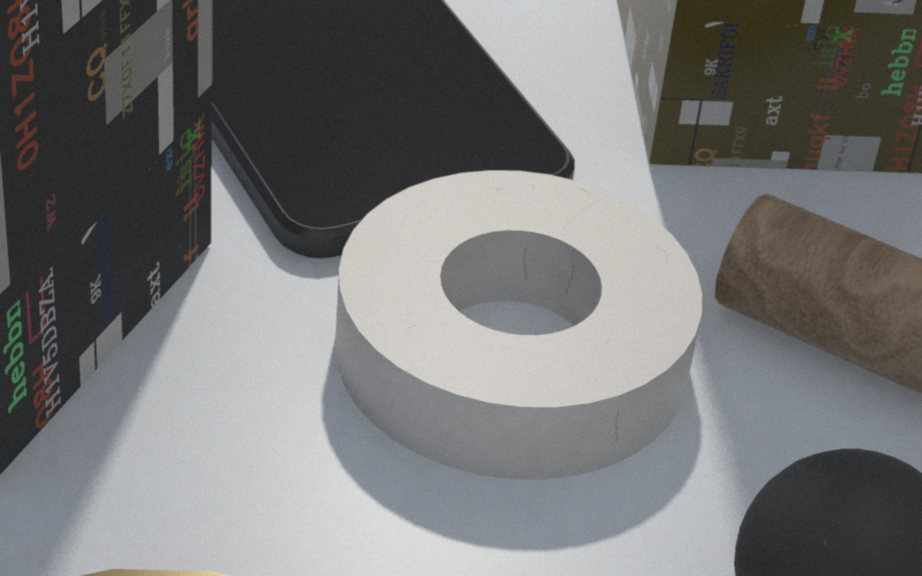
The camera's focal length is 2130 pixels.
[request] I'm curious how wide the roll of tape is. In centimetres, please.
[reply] Maybe 6.9 centimetres.
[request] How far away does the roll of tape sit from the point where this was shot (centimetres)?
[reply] Its depth is about 39.6 centimetres.
